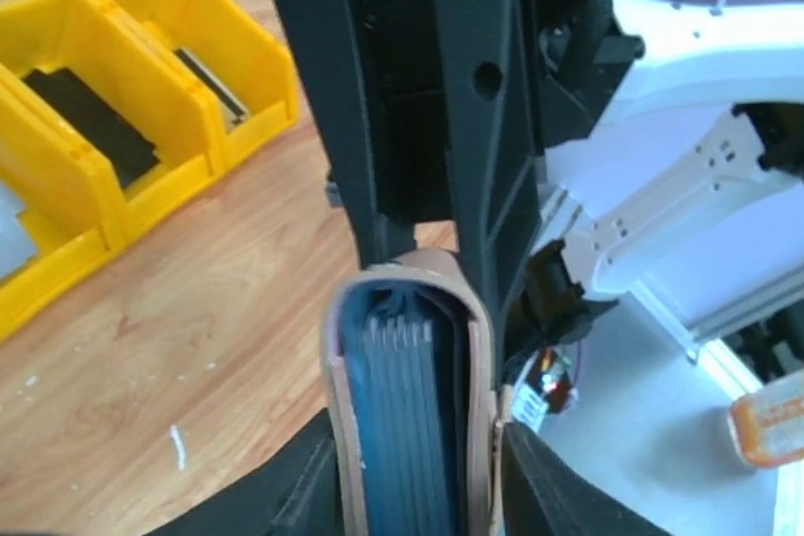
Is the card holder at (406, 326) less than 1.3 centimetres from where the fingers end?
no
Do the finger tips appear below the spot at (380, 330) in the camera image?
yes
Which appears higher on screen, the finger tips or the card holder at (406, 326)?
the card holder at (406, 326)
